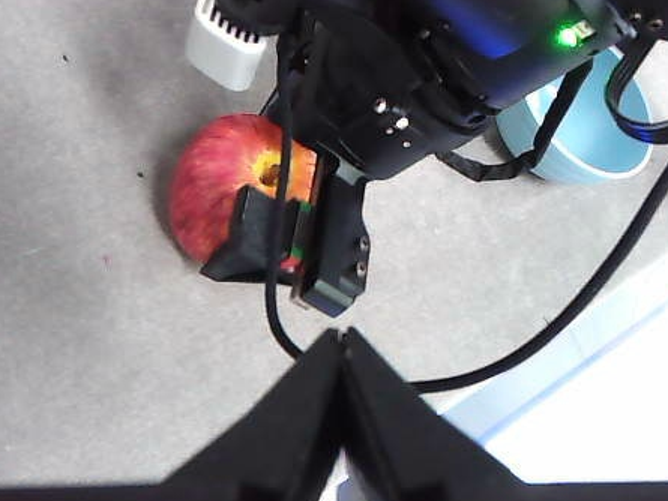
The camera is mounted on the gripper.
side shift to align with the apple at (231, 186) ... 5.2 cm to the left.
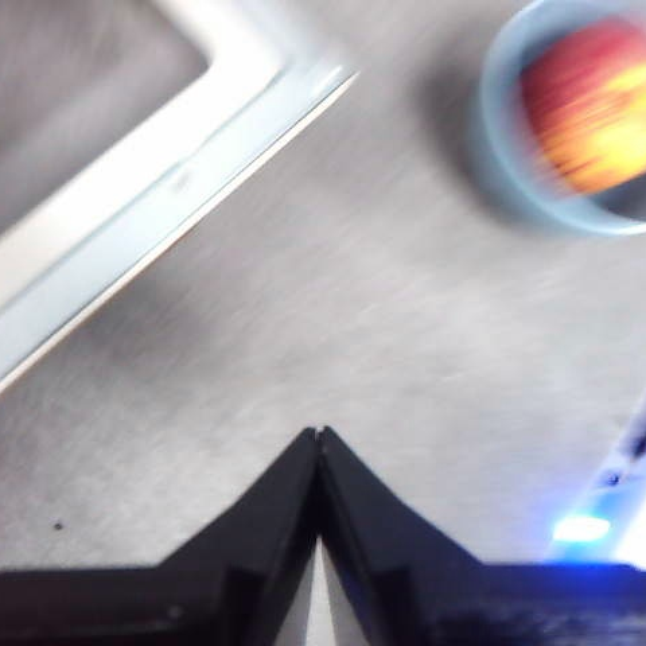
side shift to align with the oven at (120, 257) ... 7.6 cm to the left.
